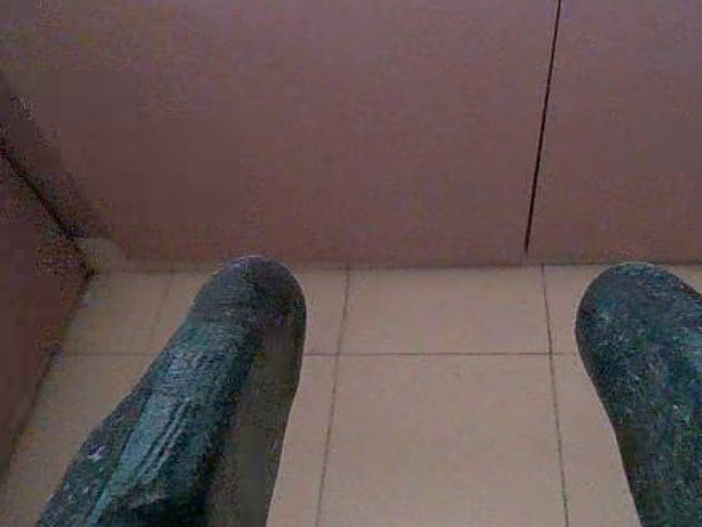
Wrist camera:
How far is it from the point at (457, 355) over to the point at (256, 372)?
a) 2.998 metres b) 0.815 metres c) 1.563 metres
b) 0.815 metres
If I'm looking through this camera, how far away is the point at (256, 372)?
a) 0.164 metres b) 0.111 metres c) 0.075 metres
c) 0.075 metres
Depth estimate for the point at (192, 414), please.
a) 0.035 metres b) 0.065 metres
b) 0.065 metres
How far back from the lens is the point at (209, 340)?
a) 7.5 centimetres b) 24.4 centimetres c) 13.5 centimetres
a) 7.5 centimetres
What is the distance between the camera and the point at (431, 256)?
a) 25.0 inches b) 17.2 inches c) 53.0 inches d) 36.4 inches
d) 36.4 inches
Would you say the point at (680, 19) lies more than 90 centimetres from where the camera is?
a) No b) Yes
a) No
